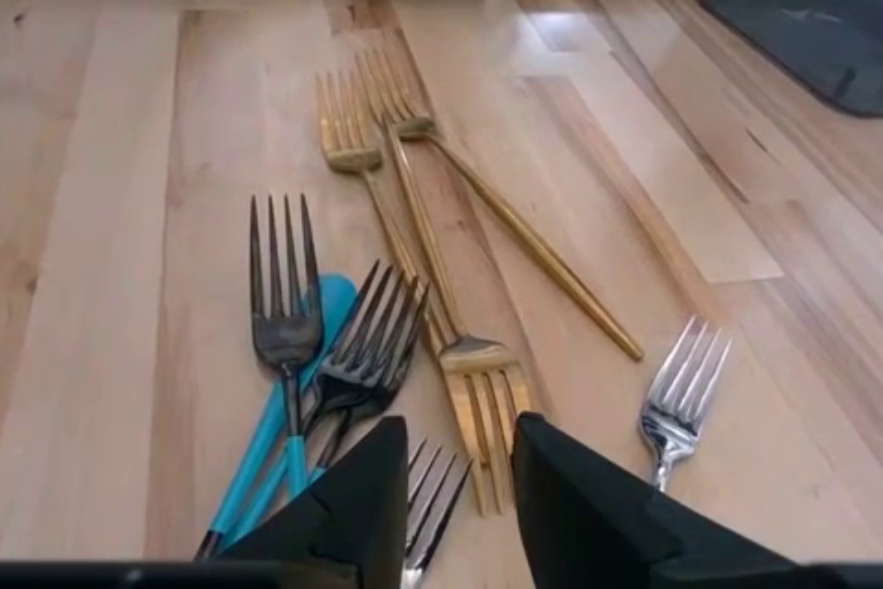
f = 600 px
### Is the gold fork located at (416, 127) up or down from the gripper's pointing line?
Up

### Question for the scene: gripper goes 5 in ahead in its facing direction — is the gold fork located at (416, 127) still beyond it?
Yes

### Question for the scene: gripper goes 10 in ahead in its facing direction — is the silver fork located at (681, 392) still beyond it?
No

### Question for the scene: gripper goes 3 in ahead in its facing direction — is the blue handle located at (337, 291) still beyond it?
Yes

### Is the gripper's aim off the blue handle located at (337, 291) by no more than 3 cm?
No

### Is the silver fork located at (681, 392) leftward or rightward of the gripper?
Right

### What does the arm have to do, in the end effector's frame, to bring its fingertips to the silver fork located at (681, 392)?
Right 3.6 in, down 1.7 in, forward 4.2 in

